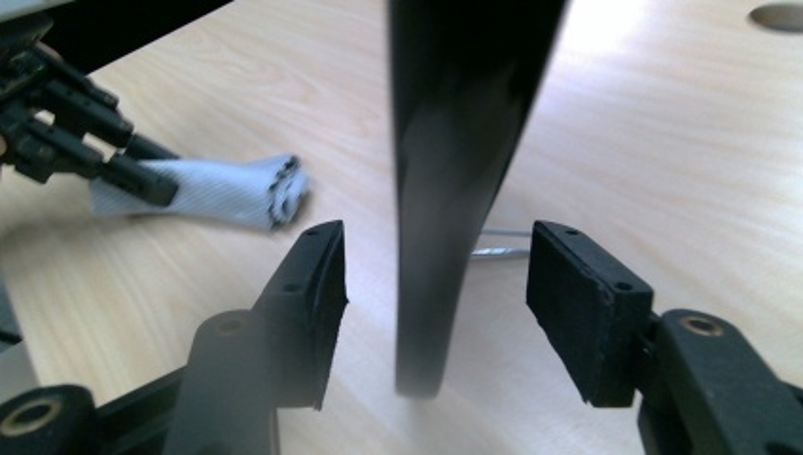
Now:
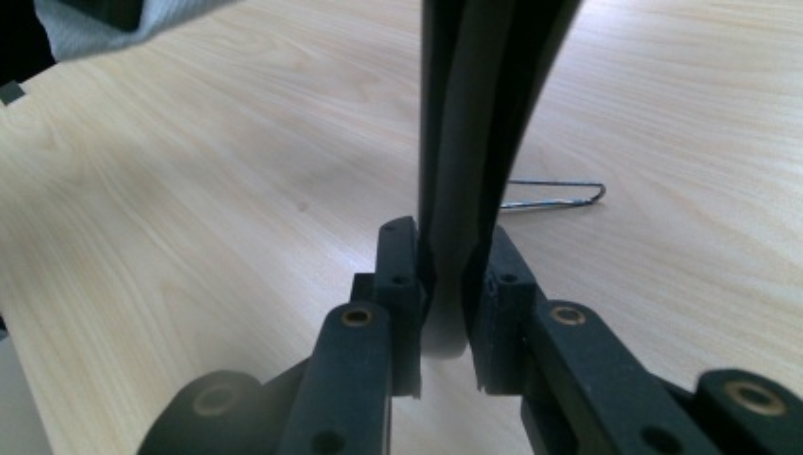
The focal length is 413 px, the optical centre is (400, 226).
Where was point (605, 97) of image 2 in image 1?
[584, 146]
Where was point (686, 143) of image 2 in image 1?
[653, 193]
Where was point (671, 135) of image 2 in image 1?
[640, 185]
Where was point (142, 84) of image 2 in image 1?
[157, 106]
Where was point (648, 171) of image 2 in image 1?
[618, 218]
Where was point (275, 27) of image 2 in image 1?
[285, 58]
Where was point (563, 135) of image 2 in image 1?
[544, 180]
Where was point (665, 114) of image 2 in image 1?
[637, 165]
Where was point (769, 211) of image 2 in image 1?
[720, 261]
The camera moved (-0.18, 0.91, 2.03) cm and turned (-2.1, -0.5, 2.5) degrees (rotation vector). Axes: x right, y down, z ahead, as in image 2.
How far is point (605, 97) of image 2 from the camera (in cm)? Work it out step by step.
Match in image 1: (584, 146)
Lens distortion: small
Corrected for the turn = (584, 146) rotated by (2.1, 0.5, -2.5) degrees = (586, 122)
Shift in y = 122 - 97 = 25 px
Pixels from centre = 122 - 226 = -104 px
Depth = (focal length * move down - pixels from centre * move ahead) / shift = (413 * 0.91 - (-104) * 2.03) / 25 = (375.83 - (-211.12)) / 25 = 586.95 / 25 = 23.5 cm
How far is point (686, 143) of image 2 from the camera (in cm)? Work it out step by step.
Match in image 1: (653, 193)
Lens distortion: small
Corrected for the turn = (653, 193) rotated by (2.1, 0.5, -2.5) degrees = (657, 166)
Shift in x = 657 - 686 = -29 px
Pixels from centre = 657 - 400 = 257 px
Depth = (focal length * move right - pixels from centre * move ahead) / shift = (413 * (-0.18) - 257 * 2.03) / (-29) = (-74.34 - 521.71) / (-29) = -596.05 / (-29) = 20.6 cm
